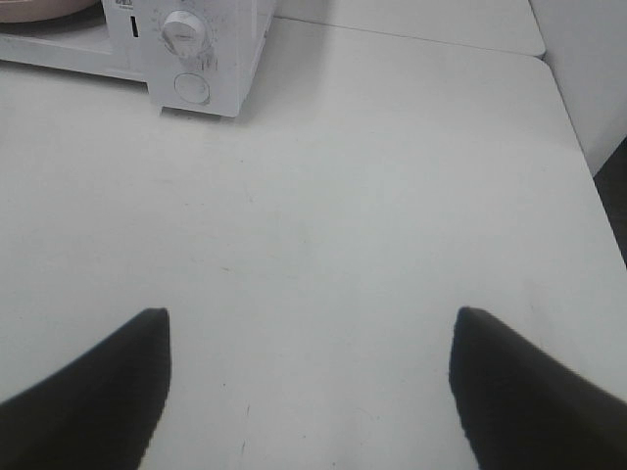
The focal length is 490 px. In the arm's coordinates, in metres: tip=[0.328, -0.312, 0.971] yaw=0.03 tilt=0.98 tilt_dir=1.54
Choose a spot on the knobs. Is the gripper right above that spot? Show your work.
Knobs: pixel (184, 29)
Going straight down, the gripper lands: below the picture
Error right in the picture ≈ -0.092 m
Error up in the picture ≈ 0.336 m
Picture right, in the arm's axes = (cos(yaw), sin(yaw)) = (cos(0.03), sin(0.03)) = (1.000, 0.030)
Picture up, in the arm's axes = (-sin(yaw), cos(yaw)) = (-0.030, 1.000)
Move = error right · picture right + error up · picture up = -0.092 · (1.000, 0.030) + 0.336 · (-0.030, 1.000) = (-0.102, 0.333) m
Goal = tip + move = (0.328, -0.312) + (-0.102, 0.333) = (0.226, 0.021) m
Distance to move = √((-0.102)² + 0.333²) = 0.348 m
Lined up (within 0.02 m)? 0.348 ≥ 0.02, so no
